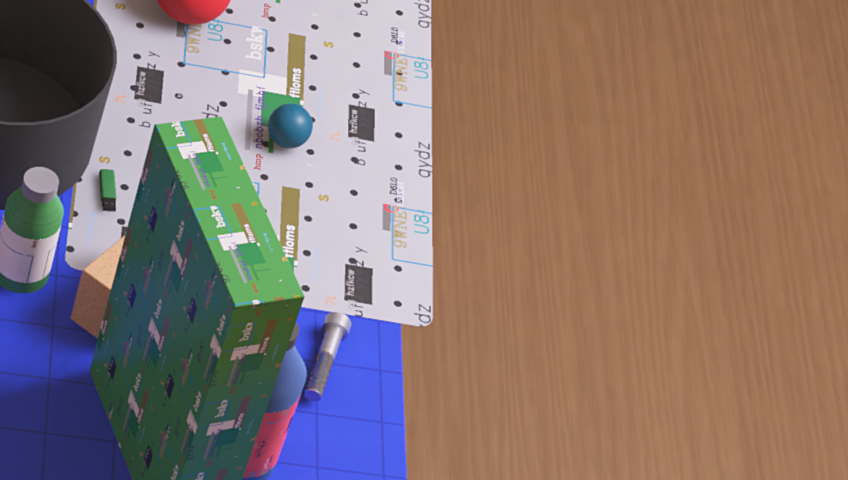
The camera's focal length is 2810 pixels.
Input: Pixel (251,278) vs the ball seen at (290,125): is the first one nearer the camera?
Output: yep
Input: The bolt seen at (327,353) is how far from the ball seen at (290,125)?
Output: 0.26 m
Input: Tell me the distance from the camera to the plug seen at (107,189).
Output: 2.56 m
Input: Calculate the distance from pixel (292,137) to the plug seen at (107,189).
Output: 0.19 m
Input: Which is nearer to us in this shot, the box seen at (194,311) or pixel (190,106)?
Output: the box seen at (194,311)
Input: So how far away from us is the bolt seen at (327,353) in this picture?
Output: 2.48 m
